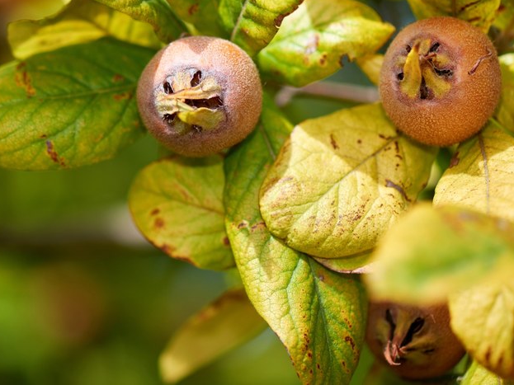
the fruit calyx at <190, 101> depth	34.4 cm.
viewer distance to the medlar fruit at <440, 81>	34.2 cm.
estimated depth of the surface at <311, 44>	36.8 cm.
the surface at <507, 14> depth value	37.4 cm.
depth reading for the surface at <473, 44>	34.4 cm.
